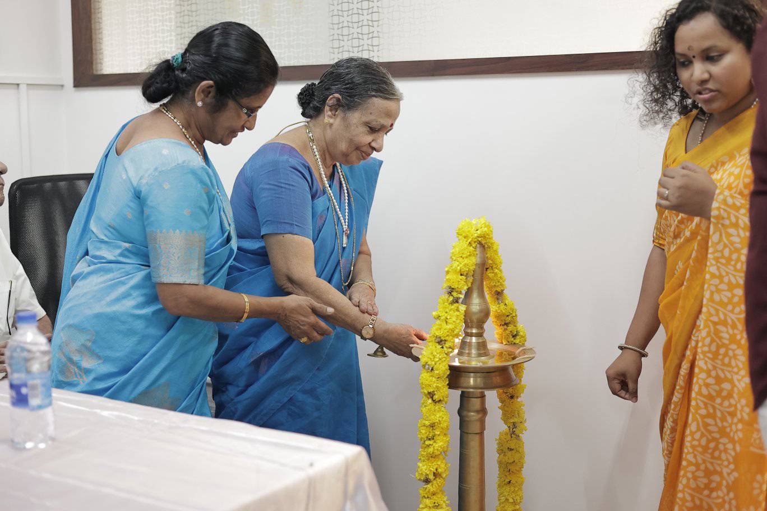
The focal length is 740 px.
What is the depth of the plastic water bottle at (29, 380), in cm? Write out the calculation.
Endpoints: (26, 311), (33, 448)
Physical size: about 22.7 cm
Size in pixels = sqrt((33 - 26)^2 + (448 - 311)^2) = 137 px
Depth = focal length * physical size / size in pixels = 740 * 22.7 / 137 = 122.6 cm
